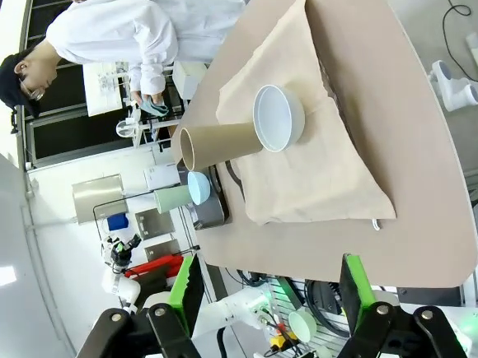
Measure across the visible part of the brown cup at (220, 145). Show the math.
True size ≈ 7.3 cm
Opposite edges: (215, 125), (224, 161)
Size in the image = √((224 − 215)² + (161 − 125)²) = 37 px
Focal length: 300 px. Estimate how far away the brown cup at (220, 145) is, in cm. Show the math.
Depth = focal length × true size ÷ size in the image = 300 × 7.3 ÷ 37 = 59.2 cm
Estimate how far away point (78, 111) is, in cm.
414.3
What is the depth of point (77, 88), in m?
4.16
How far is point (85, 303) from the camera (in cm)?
360.7
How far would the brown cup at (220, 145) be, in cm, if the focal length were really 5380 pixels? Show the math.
Depth = focal length × true size ÷ size in the image = 5380 × 7.3 ÷ 37 = 1061.5 cm
